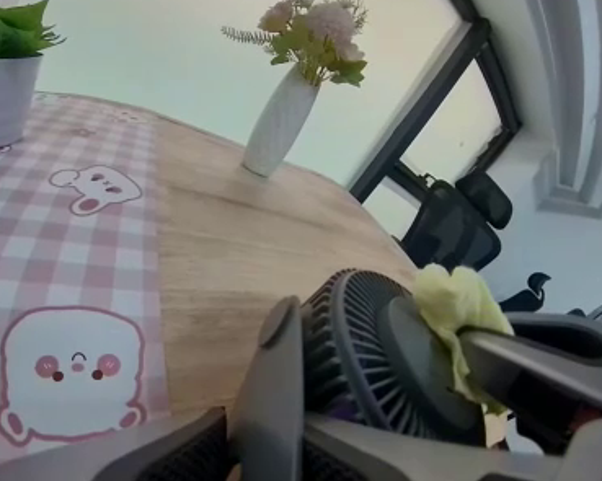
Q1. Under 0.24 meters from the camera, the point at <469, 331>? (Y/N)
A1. Y

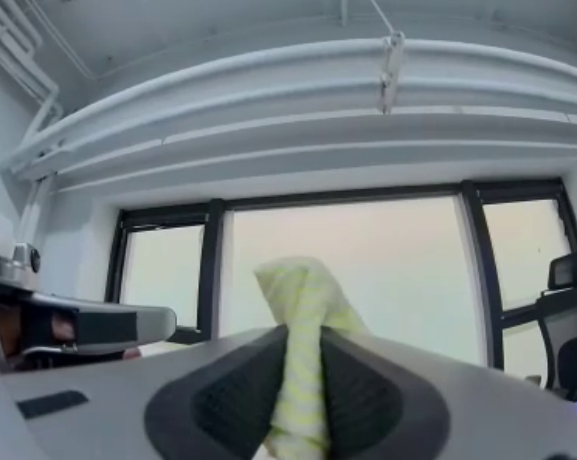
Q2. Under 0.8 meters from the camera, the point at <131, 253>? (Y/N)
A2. N

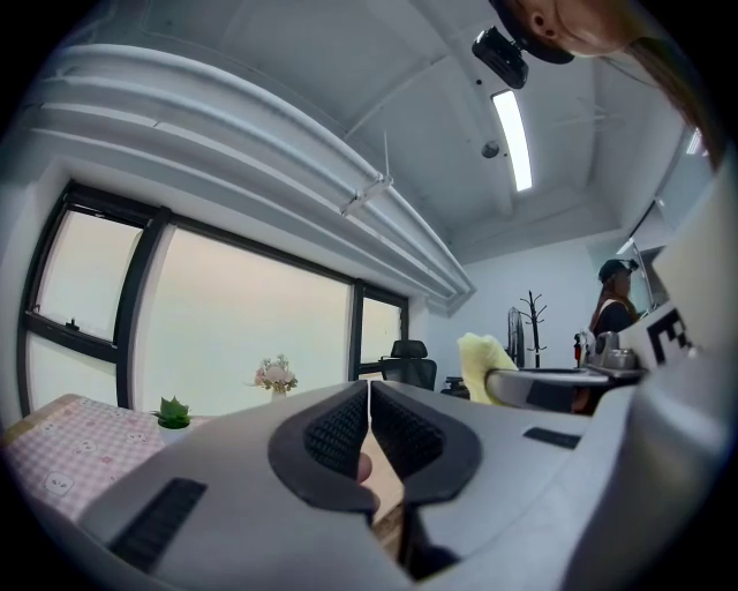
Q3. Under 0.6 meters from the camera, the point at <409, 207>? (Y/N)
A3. N

